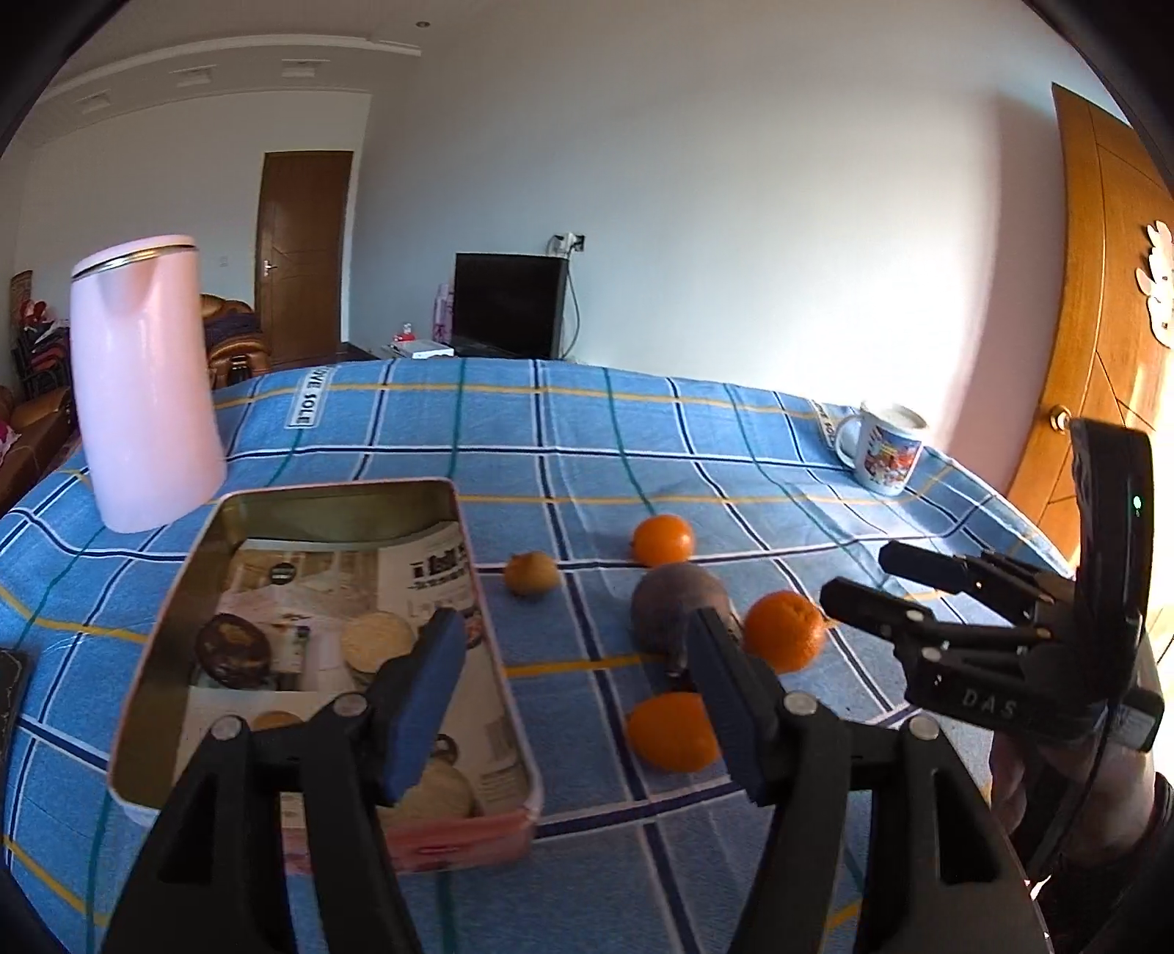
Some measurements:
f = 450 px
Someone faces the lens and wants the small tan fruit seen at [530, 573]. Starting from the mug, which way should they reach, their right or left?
right

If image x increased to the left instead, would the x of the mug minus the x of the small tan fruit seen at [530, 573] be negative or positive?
negative

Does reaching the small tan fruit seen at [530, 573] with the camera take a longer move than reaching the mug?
no

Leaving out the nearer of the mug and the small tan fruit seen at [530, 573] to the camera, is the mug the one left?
yes

